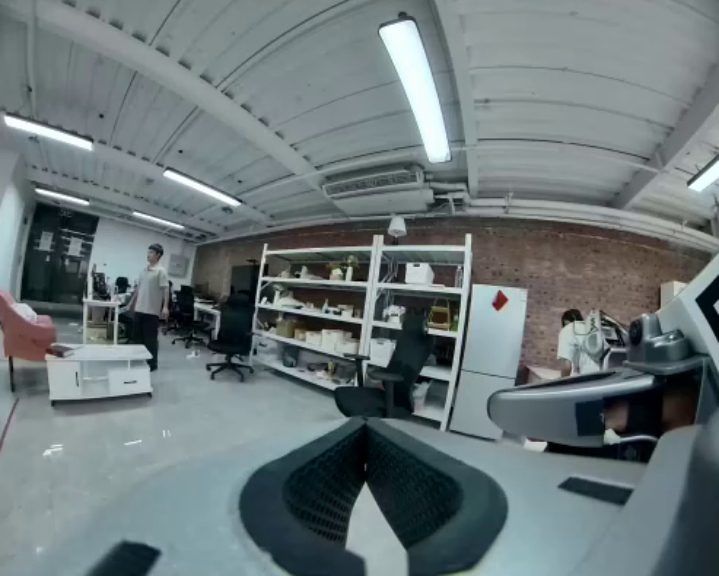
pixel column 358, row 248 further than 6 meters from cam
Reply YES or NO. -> NO.
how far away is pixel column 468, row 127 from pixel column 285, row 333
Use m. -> 3.19 meters.
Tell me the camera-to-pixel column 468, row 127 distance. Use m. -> 1.58 meters.
